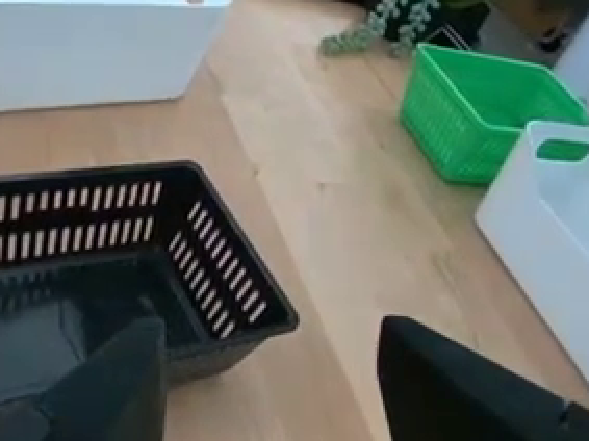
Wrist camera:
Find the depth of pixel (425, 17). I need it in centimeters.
About 67.0 centimeters.

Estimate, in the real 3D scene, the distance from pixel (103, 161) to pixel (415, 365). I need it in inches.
About 13.6 inches apart.

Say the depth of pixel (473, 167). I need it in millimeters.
546 millimeters from the camera.

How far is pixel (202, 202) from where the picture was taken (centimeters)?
I'd estimate 34.7 centimeters.

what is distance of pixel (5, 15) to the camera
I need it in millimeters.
Approximately 352 millimeters.

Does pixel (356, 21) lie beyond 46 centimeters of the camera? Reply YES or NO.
YES

